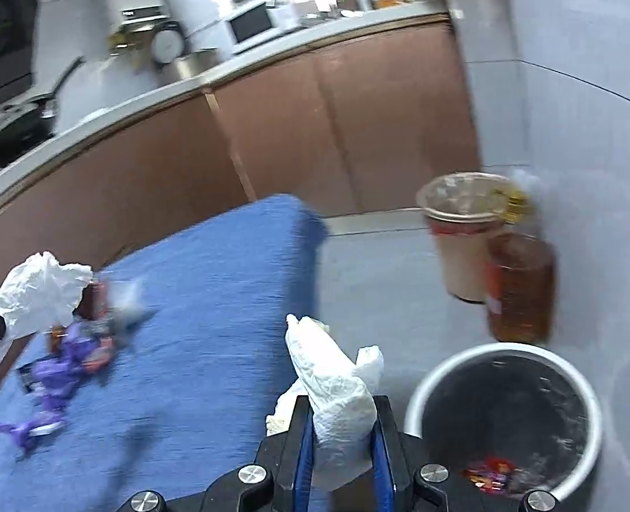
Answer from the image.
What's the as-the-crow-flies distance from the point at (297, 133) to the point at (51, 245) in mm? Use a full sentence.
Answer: The vector from the point at (297, 133) to the point at (51, 245) has a length of 870 mm.
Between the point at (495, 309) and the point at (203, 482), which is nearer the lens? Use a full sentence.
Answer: Of the point at (203, 482) and the point at (495, 309), nearest the camera position is the point at (203, 482).
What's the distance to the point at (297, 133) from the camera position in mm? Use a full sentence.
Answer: The range from the camera to the point at (297, 133) is 1219 mm.
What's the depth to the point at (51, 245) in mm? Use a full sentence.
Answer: The point at (51, 245) has a depth from the camera of 696 mm.
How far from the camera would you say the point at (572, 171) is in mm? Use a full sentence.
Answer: In this image, the depth of the point at (572, 171) is roughly 434 mm.
